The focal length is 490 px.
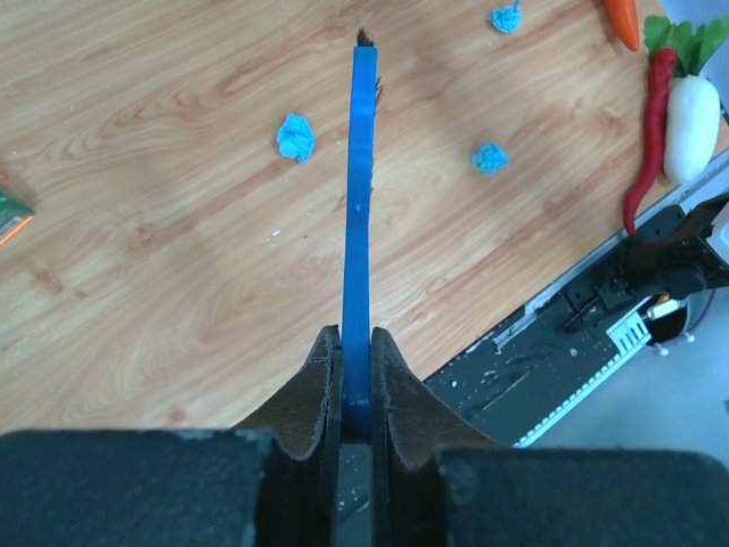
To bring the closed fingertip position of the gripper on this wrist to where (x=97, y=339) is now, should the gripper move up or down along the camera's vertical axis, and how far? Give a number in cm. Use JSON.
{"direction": "down", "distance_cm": 4.1}

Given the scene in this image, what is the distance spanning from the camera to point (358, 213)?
16.0 cm

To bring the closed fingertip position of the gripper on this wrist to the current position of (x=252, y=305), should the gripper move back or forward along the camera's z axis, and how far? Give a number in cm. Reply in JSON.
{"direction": "forward", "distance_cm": 33.3}

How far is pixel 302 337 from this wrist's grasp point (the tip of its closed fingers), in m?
0.351

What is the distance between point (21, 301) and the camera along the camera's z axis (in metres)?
0.431

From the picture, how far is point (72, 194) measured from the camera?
44.8cm

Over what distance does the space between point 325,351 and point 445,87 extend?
1.634ft

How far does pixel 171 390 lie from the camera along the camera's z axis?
45.8cm

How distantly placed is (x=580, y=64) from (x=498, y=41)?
0.111 meters

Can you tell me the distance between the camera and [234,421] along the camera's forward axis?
0.470m

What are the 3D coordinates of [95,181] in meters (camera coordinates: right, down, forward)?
(-0.250, -0.085, 0.453)

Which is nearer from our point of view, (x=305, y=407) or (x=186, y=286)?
(x=305, y=407)

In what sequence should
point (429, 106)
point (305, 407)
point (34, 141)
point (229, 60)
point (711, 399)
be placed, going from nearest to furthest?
point (305, 407), point (34, 141), point (229, 60), point (429, 106), point (711, 399)

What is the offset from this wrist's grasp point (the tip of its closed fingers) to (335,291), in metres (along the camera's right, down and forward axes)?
(-0.028, -0.001, 0.355)

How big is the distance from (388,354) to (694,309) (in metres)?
0.644

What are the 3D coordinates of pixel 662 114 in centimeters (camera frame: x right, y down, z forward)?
(36.8, -19.7, 60.8)

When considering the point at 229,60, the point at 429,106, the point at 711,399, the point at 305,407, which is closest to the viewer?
the point at 305,407

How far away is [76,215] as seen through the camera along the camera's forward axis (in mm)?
448

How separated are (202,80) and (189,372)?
284mm

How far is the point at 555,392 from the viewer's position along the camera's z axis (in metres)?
0.554

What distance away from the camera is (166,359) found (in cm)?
45.9

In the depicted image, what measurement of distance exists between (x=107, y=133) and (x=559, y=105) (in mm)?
496

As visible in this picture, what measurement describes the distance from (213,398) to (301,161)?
0.248 meters

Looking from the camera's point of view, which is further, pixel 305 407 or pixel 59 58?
pixel 59 58

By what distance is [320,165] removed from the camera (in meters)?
0.509

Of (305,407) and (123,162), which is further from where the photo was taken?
(123,162)

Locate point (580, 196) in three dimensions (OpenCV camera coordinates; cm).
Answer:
(25.7, -9.1, 58.6)
